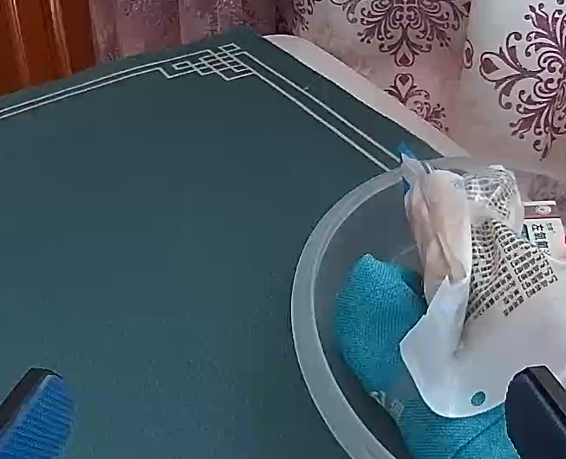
- Give the depth of the spot at pixel 182,376 relative to the camera. In centimetres, please.
- Approximately 22.8 centimetres.
- farther from camera: the spot at pixel 129,457 than the spot at pixel 550,218? Return a boolean.
- False
- Depth of the spot at pixel 117,105 from the viewer in centimetres?
- About 41.2 centimetres from the camera.
- Please tell me the depth of the spot at pixel 310,209 as seen from the camera. In centimetres, please.
- 31.5 centimetres, roughly.
